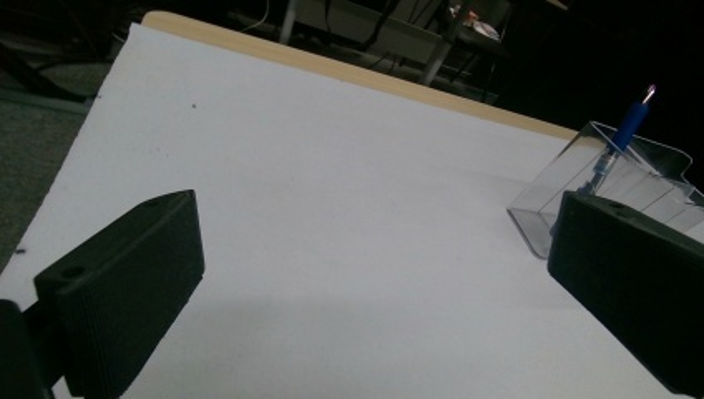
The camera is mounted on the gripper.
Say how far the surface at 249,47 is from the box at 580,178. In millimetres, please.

362 mm

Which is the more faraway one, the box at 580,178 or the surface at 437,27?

the surface at 437,27

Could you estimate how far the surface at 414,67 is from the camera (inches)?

92.0 in

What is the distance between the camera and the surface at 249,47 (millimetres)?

415 mm

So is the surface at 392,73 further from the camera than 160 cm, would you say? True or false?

true

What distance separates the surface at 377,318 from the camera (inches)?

8.1 in

